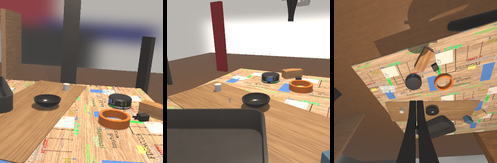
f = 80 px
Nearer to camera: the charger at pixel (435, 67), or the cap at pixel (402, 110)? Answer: charger
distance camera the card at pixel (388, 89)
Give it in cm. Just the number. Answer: 45.3
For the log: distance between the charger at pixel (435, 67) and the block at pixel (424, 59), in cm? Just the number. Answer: 7.2
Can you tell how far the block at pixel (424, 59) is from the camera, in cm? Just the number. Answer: 31.2
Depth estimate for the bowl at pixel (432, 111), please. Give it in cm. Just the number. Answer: 55.4
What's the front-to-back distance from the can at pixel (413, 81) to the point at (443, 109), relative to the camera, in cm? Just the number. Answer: 16.8
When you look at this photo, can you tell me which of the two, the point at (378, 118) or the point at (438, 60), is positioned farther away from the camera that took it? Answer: point at (378, 118)
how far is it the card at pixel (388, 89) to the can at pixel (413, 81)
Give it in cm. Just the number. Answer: 17.6
